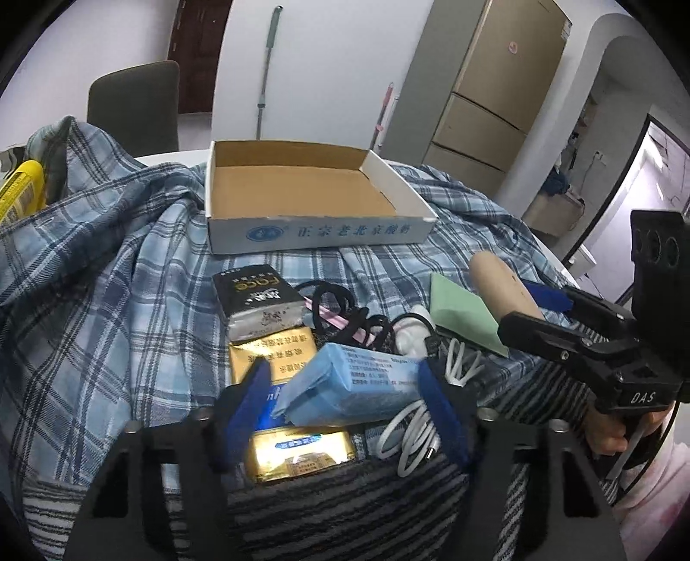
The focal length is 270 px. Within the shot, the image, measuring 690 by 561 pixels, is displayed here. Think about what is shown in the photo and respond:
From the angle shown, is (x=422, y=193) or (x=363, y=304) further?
(x=422, y=193)

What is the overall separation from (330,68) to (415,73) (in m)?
0.428

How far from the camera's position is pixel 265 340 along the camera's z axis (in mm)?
152

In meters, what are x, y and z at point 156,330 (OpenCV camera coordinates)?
(-0.133, 0.027, 0.151)

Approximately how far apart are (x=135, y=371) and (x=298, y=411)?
0.116 m

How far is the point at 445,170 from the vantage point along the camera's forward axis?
1040mm

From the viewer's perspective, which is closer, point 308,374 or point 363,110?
point 308,374

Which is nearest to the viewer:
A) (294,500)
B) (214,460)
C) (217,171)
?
(214,460)

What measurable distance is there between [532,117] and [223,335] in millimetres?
1486

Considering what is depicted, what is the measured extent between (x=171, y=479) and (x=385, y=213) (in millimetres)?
343

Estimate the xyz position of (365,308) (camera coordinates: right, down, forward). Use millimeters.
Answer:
(14, 11, 175)

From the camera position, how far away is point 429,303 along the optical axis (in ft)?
0.780

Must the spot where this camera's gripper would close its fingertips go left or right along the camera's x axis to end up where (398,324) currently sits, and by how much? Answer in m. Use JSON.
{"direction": "right", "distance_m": 0.038}

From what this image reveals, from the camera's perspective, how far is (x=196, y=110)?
2528mm

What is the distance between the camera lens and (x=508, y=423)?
2.57 inches

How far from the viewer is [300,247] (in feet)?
0.783

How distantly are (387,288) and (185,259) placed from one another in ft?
0.571

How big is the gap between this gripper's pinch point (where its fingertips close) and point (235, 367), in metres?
0.062

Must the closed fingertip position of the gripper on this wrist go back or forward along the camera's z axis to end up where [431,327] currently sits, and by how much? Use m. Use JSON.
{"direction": "forward", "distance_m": 0.050}

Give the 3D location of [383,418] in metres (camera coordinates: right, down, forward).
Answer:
(0.021, 0.069, 0.132)

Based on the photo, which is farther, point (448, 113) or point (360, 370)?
point (448, 113)

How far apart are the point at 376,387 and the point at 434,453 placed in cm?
6.9

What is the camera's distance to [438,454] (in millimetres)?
124

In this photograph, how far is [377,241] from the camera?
274 millimetres

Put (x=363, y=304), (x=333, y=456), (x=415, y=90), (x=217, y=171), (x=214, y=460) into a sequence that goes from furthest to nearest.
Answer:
(x=415, y=90), (x=217, y=171), (x=363, y=304), (x=333, y=456), (x=214, y=460)

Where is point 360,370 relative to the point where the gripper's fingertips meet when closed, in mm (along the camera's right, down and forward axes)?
(6, -4, -29)

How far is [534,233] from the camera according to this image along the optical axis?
177.1 centimetres
